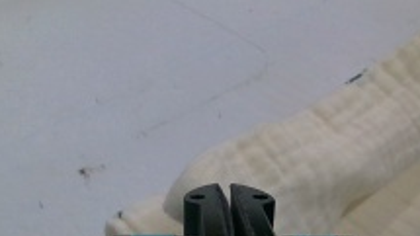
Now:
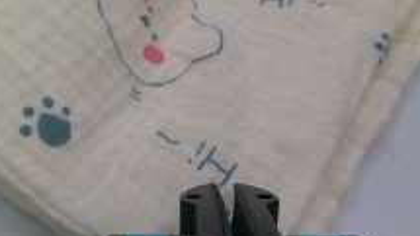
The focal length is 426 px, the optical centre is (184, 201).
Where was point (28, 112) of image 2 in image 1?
out of view
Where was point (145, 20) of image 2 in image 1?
out of view
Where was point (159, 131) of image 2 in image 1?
out of view
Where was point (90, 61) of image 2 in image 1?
out of view
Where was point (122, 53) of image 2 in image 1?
out of view
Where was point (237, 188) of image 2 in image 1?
on the gripper
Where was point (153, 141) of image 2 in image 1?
out of view
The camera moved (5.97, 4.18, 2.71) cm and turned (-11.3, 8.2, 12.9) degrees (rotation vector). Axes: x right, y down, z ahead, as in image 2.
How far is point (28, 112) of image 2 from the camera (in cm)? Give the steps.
Same point in image 1: out of view, so can't triangulate
Depth ≈ 10.5 cm
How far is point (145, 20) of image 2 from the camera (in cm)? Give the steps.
Same point in image 1: out of view, so can't triangulate
Depth ≈ 14.1 cm
